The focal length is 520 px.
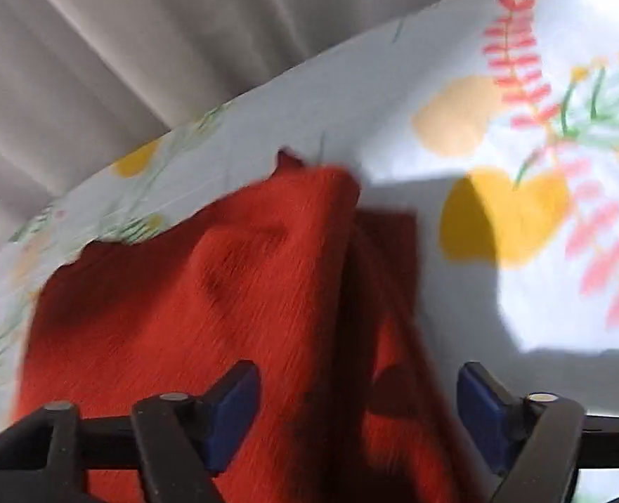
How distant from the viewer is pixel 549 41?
25.6cm

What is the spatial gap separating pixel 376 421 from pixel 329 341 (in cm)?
3.2

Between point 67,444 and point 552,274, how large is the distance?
0.174 m

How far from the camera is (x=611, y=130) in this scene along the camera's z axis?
7.98 inches

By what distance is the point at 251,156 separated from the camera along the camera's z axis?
34.9 cm

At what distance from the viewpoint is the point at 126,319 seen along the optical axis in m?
0.245

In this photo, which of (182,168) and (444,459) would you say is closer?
(444,459)

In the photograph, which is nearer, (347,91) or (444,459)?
(444,459)

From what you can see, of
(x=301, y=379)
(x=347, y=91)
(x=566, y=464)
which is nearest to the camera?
(x=566, y=464)

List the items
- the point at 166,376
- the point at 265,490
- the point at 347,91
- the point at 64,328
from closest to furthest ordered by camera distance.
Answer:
the point at 265,490
the point at 166,376
the point at 64,328
the point at 347,91

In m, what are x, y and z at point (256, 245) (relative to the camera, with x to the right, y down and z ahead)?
(-0.022, -0.002, 0.216)

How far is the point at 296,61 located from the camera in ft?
1.486

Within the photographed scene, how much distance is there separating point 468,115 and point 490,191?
56 mm

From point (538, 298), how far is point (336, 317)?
76mm

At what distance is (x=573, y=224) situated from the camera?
19.1cm

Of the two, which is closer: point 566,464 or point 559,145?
point 566,464

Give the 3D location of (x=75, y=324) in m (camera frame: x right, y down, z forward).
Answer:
(-0.126, 0.039, 0.261)

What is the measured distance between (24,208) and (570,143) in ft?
1.959

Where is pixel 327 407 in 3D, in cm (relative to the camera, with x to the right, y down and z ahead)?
(0.5, 5.0, 16.2)

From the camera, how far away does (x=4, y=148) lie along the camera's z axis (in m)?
0.494

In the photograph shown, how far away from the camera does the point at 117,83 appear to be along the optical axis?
17.90 inches

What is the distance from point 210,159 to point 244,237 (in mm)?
174

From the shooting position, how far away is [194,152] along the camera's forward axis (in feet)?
1.303
